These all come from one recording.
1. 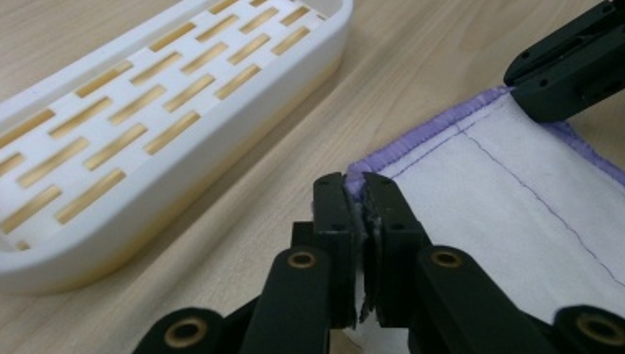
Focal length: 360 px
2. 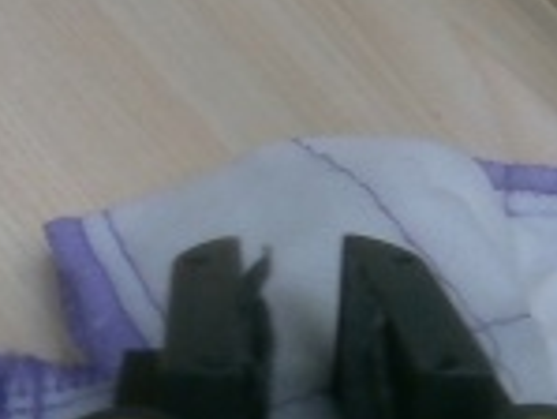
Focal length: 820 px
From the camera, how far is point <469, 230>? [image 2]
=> 0.128 meters
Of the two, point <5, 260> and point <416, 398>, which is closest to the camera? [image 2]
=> Point <416, 398>
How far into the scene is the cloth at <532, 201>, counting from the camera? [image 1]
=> 0.114 meters
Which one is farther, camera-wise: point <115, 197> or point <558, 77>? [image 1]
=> Point <558, 77>
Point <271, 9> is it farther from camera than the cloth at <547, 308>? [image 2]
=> Yes
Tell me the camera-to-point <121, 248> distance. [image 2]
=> 0.122 meters
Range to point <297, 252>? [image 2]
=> 0.115 meters
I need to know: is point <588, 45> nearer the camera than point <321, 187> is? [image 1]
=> No
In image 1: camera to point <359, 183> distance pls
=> 0.101 meters
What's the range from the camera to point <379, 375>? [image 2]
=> 0.083 meters
